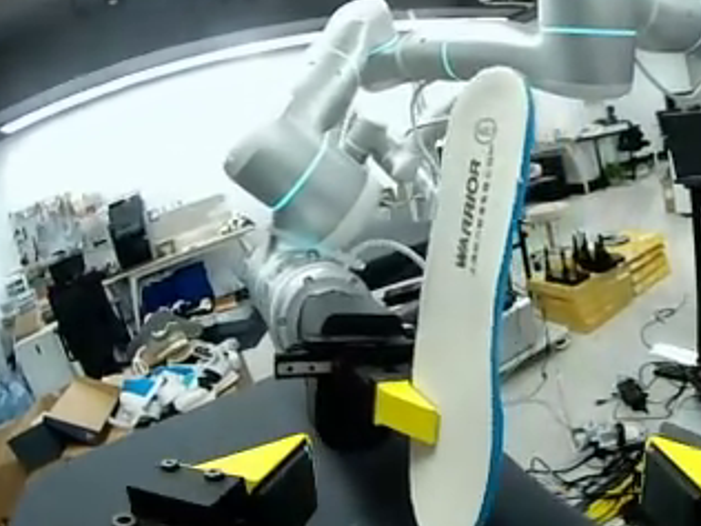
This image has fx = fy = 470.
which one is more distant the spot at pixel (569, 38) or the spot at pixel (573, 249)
the spot at pixel (573, 249)
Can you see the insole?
yes
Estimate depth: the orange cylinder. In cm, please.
not in this picture
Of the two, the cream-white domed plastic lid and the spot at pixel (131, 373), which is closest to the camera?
not in view
